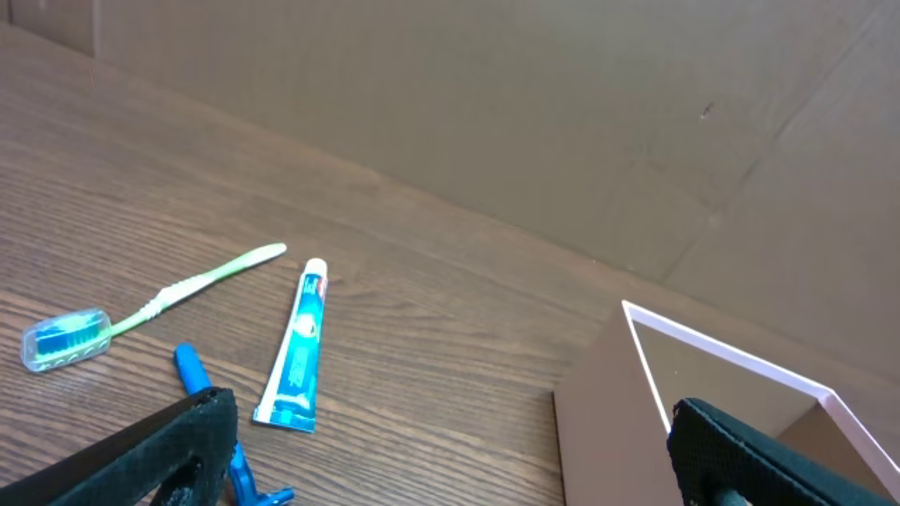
Which would survive longer if the image were gradually cropped from the right: the toothpaste tube at [286, 409] or the toothbrush at [63, 339]? Answer in JSON.
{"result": "the toothbrush"}
After a horizontal flip of the image, would the toothbrush at [63, 339] sit on the right side of the toothpaste tube at [286, 409]? Answer in JSON.
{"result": "yes"}
Which word, left or right, makes 'the blue razor at [189, 364] is not to the ___ of the gripper' true from the camera's view? Answer in JSON.
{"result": "right"}
Splitting the image down the middle and listing items per half, on which half's list, right or left, does the blue razor at [189, 364] appear? Answer in JSON.
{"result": "left"}
